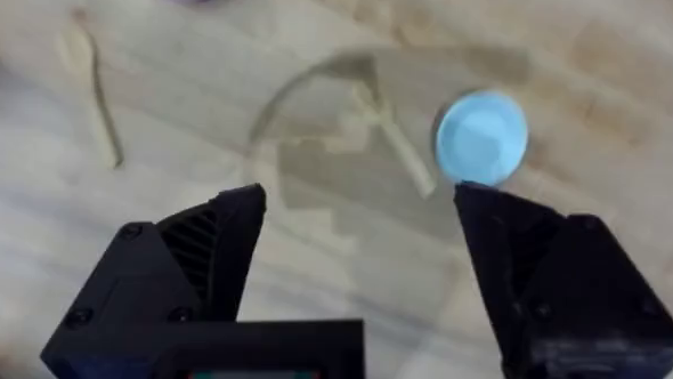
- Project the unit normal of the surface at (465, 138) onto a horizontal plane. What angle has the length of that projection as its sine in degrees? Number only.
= 5
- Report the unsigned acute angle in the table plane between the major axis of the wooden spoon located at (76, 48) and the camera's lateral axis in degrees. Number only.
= 74
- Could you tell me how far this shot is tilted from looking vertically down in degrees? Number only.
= 15
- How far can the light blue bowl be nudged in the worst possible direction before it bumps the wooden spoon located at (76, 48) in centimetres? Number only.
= 26.2
